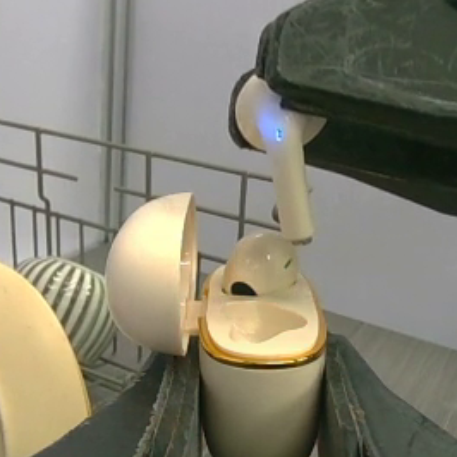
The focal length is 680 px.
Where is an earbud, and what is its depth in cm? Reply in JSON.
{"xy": [263, 265], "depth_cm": 12.7}
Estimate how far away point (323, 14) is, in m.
0.109
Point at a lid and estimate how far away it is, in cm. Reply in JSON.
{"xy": [152, 256], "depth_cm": 11.1}
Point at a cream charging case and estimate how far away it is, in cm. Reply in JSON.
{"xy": [263, 342], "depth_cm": 11.3}
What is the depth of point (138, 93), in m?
0.956
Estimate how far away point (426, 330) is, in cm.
86.6
